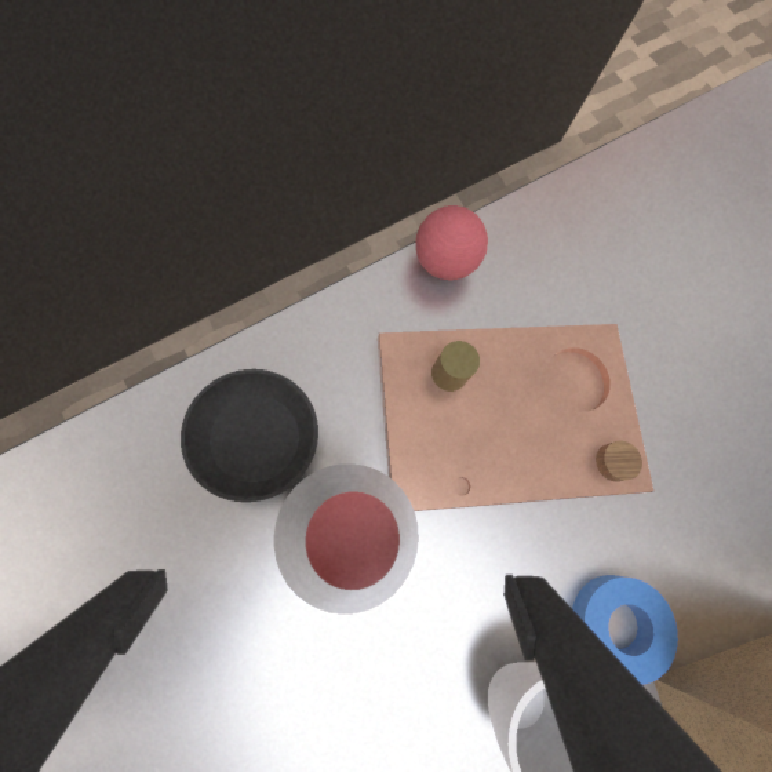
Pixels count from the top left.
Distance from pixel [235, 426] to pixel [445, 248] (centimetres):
20.1 cm
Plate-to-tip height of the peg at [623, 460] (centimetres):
1.2 cm
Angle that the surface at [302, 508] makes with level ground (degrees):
65°
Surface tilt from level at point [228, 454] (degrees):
0°
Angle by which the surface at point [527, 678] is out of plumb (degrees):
4°
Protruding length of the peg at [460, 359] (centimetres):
3.4 cm
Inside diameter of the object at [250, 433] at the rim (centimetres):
8.6 cm
